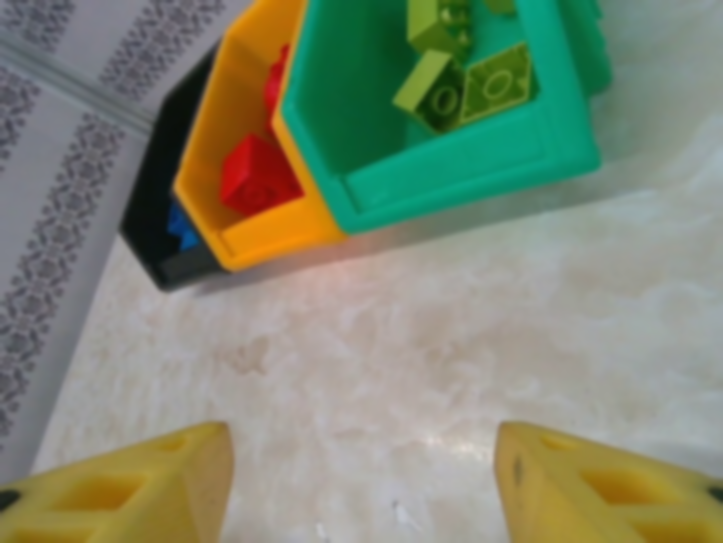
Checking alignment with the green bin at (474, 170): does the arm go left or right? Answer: Right
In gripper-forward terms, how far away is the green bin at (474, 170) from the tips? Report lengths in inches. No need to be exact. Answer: ~4 inches
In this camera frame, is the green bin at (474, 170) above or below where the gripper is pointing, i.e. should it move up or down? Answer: Up
